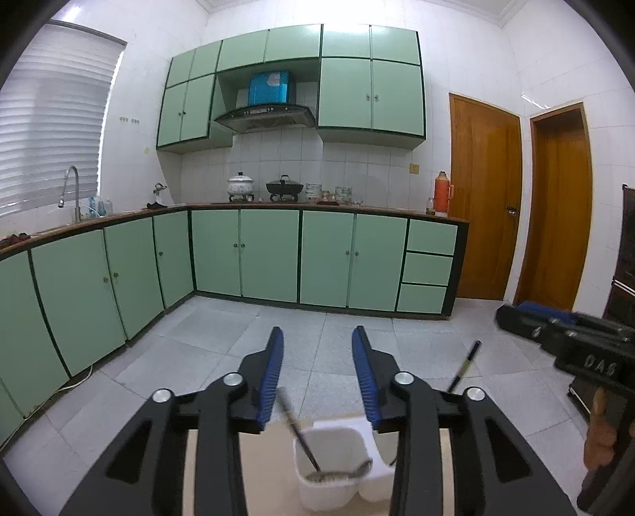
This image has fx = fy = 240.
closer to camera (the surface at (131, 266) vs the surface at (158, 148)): the surface at (131, 266)
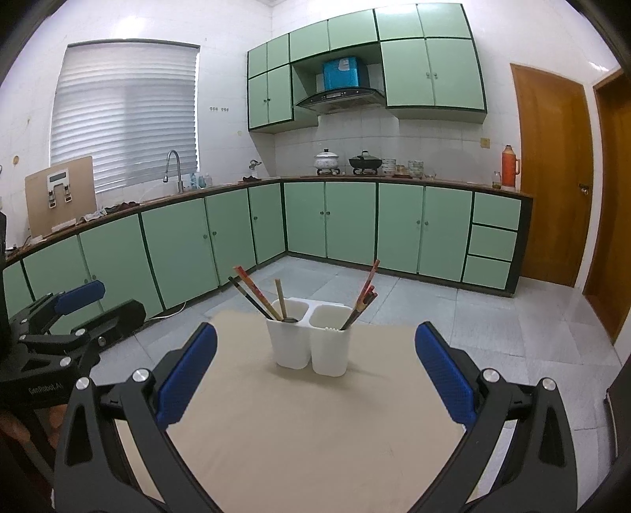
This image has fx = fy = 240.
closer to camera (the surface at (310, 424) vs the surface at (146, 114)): the surface at (310, 424)
